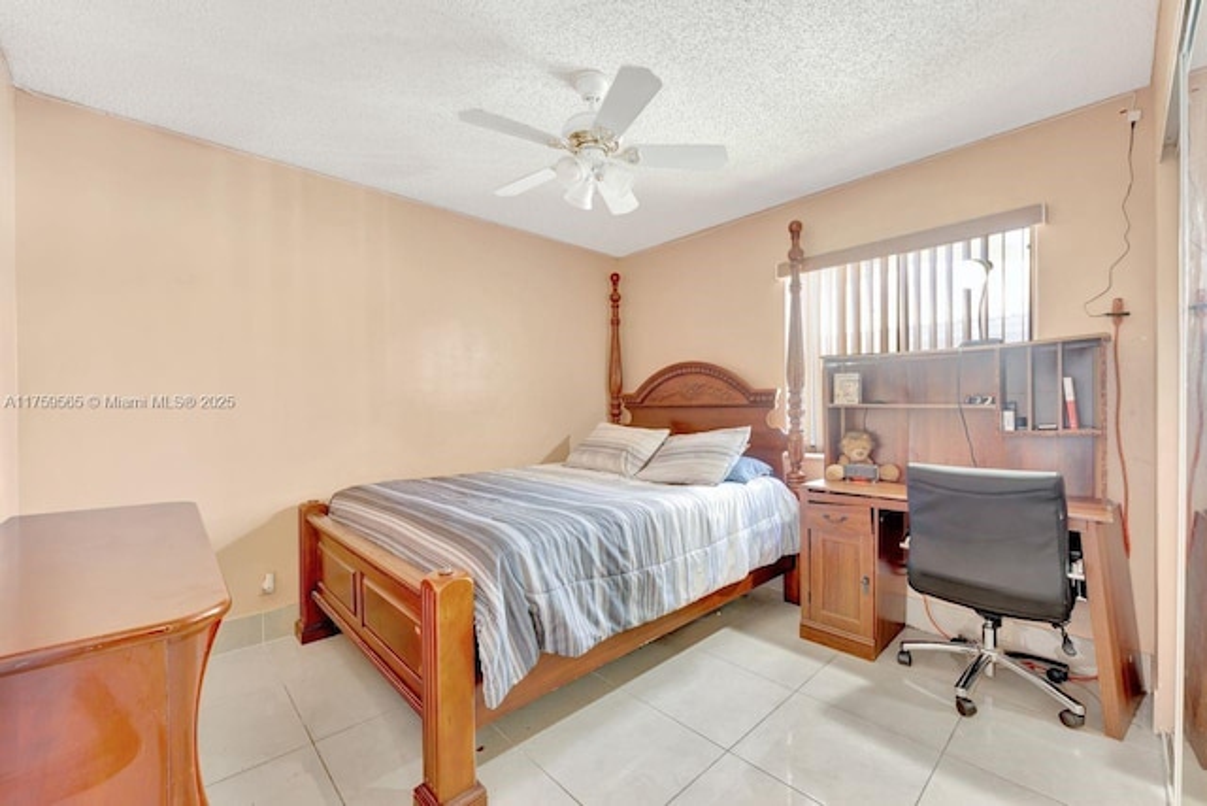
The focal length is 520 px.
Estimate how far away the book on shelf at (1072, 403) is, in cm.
227.3
